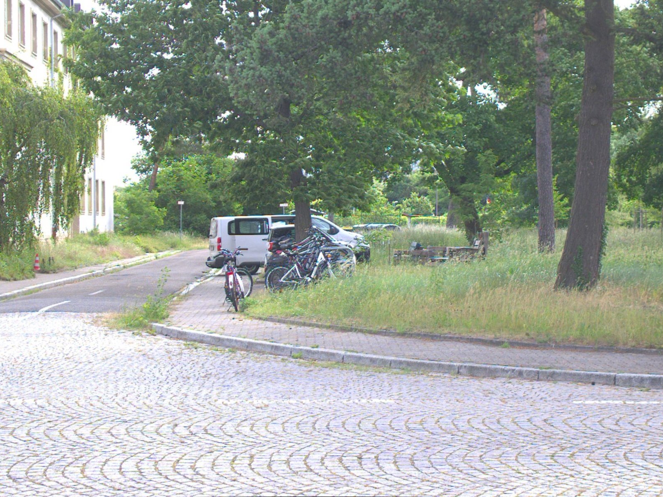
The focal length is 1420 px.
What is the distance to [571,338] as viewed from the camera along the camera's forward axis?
16610 millimetres

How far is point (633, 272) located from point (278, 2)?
14177 mm

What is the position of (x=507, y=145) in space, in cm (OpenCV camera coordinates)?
(727, -422, 5866)

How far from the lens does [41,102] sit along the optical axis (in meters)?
45.9

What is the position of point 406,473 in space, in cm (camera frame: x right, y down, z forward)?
(45, 134, 848)

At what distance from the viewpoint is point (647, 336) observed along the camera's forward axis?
16147 millimetres

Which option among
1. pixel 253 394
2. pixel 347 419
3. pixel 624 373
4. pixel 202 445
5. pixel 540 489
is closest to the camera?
pixel 540 489

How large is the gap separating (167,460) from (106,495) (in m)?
1.02

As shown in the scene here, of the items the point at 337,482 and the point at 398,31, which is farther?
the point at 398,31

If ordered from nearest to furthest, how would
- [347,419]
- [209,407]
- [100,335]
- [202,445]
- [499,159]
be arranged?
[202,445] → [347,419] → [209,407] → [100,335] → [499,159]

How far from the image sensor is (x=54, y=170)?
45.7m

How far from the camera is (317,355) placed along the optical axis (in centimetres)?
1686

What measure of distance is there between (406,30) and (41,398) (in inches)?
335

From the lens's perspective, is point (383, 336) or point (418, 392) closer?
point (418, 392)

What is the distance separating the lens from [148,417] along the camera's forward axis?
11031mm

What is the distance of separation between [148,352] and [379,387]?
15.5ft

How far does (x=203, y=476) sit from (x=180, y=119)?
2645 cm

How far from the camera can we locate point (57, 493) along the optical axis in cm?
787

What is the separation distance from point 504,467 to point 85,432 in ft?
10.4

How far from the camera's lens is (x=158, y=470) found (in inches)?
337

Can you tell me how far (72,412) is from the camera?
37.0 ft

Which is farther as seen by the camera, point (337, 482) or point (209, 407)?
point (209, 407)

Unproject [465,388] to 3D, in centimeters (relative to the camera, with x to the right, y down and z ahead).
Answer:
(126, 131, 1337)
